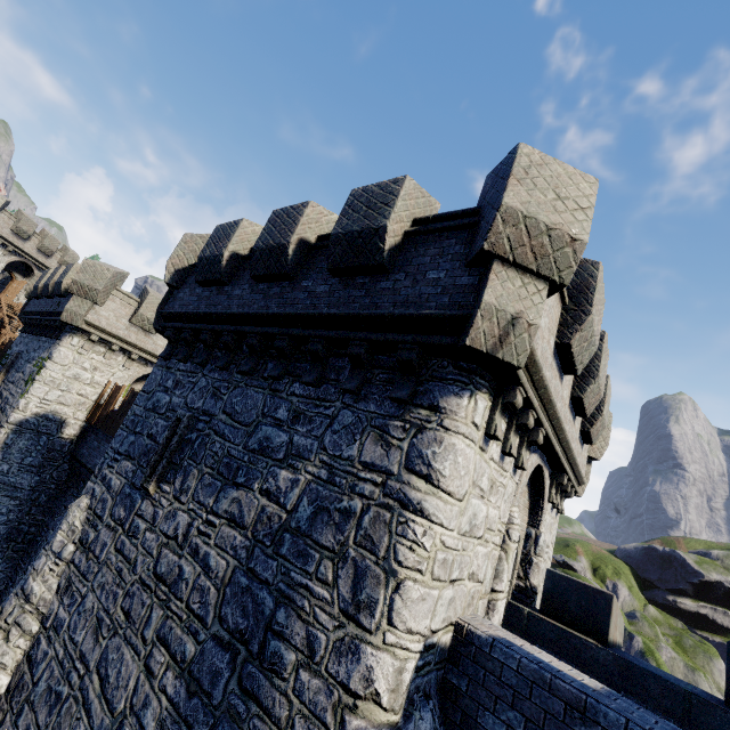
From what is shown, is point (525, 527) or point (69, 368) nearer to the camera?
point (525, 527)

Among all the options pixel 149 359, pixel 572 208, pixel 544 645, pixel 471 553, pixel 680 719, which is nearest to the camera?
pixel 572 208

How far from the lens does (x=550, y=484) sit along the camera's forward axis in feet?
33.0

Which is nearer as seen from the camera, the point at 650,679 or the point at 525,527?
the point at 650,679

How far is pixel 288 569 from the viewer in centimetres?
538

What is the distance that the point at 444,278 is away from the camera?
5.66 metres

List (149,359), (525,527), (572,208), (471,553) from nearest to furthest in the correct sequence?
(572,208) → (471,553) → (525,527) → (149,359)

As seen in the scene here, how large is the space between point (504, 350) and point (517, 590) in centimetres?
736

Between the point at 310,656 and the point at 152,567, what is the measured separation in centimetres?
407

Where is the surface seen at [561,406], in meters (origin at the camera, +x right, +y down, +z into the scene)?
(4.19, 0.89, 7.77)

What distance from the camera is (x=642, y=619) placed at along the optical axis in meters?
49.3

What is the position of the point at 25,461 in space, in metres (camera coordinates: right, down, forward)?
(-15.21, 4.32, 16.36)

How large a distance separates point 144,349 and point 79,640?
1520cm

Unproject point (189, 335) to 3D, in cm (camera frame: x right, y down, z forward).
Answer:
(-471, -78, 983)

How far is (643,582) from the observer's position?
59688mm

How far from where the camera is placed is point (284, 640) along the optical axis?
493 cm

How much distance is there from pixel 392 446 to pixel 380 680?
2.71 meters

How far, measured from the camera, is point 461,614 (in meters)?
5.51

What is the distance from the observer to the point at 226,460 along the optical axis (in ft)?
23.6

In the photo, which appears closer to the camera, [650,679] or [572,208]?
[572,208]

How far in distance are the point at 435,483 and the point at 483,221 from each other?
12.7 feet

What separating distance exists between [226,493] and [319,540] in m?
2.42

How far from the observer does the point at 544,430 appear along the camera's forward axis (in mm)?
7184
